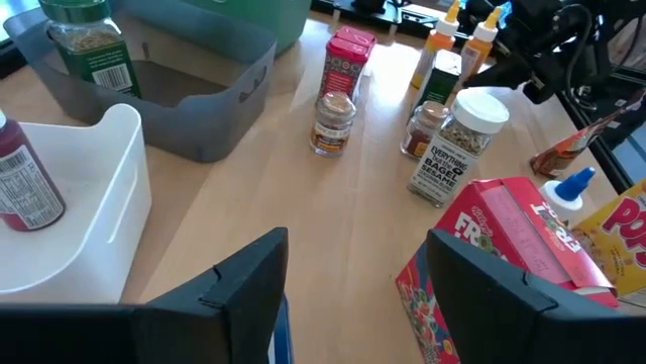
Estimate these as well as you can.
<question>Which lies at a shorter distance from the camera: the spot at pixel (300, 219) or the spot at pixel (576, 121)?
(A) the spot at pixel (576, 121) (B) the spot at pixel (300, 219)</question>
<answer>(B)</answer>
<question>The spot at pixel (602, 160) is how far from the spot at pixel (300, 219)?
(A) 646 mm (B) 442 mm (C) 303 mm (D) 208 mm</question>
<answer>(B)</answer>
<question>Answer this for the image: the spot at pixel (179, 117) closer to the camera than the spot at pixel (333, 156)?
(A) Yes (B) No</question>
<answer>(A)</answer>
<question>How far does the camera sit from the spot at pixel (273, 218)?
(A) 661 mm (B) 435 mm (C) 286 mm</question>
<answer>(C)</answer>
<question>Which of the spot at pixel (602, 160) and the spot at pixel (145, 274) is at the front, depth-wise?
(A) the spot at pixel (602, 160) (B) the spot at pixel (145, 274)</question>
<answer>(B)</answer>
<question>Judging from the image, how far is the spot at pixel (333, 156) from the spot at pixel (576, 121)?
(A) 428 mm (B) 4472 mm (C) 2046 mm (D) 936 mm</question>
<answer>(A)</answer>
